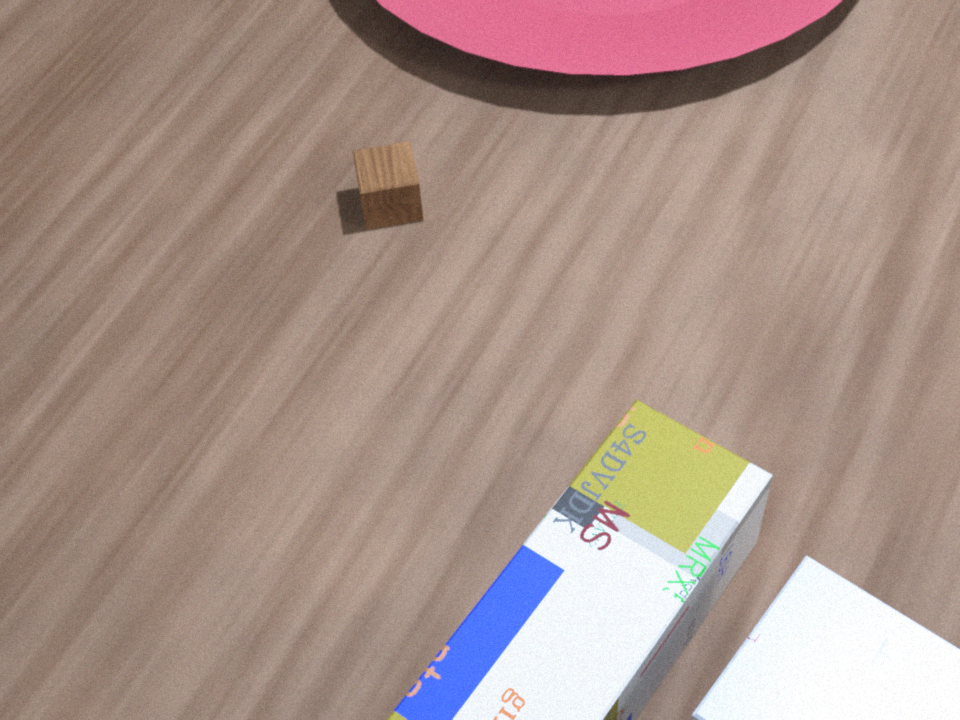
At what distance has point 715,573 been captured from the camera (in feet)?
1.269

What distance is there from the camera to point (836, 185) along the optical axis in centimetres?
49.9

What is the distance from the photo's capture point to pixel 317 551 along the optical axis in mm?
426

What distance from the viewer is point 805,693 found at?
1.110ft

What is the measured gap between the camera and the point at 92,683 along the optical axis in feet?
1.331

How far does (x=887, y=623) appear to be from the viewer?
0.347 m

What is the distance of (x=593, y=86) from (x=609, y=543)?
0.705ft

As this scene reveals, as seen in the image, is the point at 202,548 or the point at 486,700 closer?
the point at 486,700

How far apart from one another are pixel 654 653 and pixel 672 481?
0.156 feet

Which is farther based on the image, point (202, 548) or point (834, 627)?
point (202, 548)

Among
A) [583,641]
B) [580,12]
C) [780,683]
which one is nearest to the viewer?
[780,683]

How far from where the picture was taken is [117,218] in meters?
0.506

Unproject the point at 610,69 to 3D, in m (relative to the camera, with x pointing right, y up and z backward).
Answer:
(0.046, 0.103, -0.508)

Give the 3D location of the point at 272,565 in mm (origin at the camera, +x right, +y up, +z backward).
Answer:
(-61, -61, -424)

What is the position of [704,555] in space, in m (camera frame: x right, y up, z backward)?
(0.059, -0.051, -0.375)

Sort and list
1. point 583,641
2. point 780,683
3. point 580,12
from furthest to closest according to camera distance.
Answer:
point 580,12, point 583,641, point 780,683

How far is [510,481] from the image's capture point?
437 millimetres

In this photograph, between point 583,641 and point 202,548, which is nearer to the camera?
point 583,641

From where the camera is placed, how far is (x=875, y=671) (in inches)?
13.41

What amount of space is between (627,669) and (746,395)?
123 mm

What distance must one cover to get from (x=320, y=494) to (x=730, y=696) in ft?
0.496

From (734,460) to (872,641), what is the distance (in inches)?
2.59

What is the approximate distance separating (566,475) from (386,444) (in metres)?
0.057
